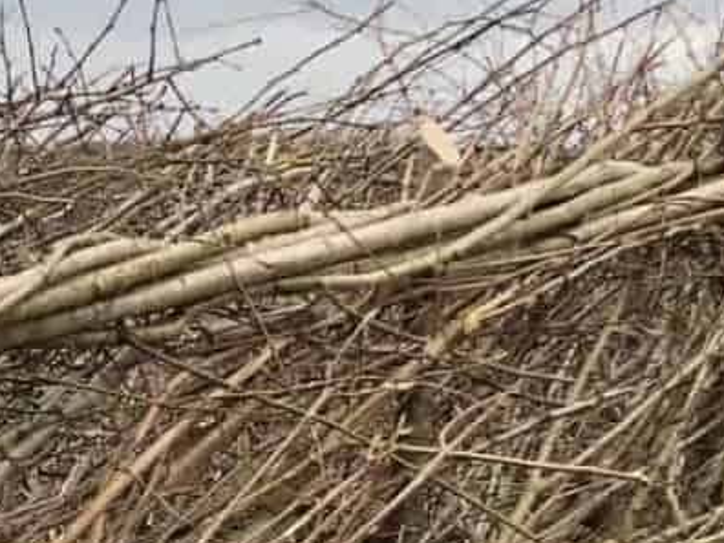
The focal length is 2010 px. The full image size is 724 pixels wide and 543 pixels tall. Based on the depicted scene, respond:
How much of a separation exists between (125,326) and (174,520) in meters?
0.31

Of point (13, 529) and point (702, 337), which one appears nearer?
point (13, 529)

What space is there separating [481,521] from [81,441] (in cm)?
82

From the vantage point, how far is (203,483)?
3154mm

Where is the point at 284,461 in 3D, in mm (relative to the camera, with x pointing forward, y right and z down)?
(3205, -123, 303)

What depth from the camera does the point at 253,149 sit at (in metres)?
3.77

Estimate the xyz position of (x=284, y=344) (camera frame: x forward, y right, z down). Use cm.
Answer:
(319, -12, 12)

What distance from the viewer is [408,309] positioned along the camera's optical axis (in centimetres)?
337

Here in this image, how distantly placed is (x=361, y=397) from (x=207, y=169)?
618 mm

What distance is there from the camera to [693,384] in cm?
381

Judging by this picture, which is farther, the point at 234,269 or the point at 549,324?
the point at 549,324

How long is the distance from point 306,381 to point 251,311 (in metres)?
0.19

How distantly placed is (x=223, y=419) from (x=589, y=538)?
0.92 metres

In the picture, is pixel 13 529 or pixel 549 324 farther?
pixel 549 324

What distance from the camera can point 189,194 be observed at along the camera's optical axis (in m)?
3.58

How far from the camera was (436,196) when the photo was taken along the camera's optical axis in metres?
3.46

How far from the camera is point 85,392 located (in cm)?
310

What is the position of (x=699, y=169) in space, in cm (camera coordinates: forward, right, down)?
(383, 65, -20)

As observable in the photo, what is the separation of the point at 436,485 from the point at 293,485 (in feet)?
0.96

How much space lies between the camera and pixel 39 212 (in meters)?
3.43

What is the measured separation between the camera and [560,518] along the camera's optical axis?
3685 mm
